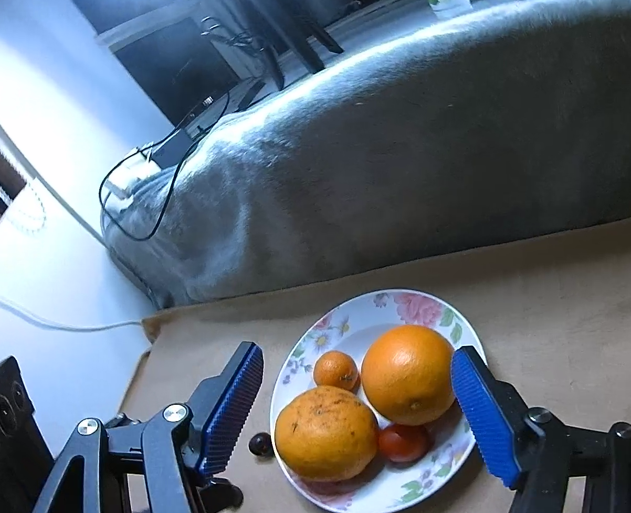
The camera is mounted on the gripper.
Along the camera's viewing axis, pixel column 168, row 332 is 54 centimetres out.
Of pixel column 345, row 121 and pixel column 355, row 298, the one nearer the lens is pixel column 345, row 121.
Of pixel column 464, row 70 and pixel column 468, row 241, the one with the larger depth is pixel column 468, row 241.
